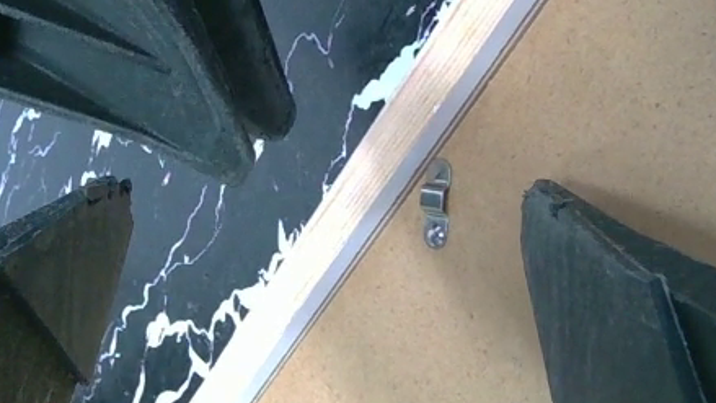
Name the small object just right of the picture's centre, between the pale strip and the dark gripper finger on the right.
a small metal clip with a screw
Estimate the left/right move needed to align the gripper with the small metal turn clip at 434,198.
1.1 inches right
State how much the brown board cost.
I can't tell what the board cost from the photo.
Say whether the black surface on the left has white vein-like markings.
Yes, the black surface has white veins running across it.
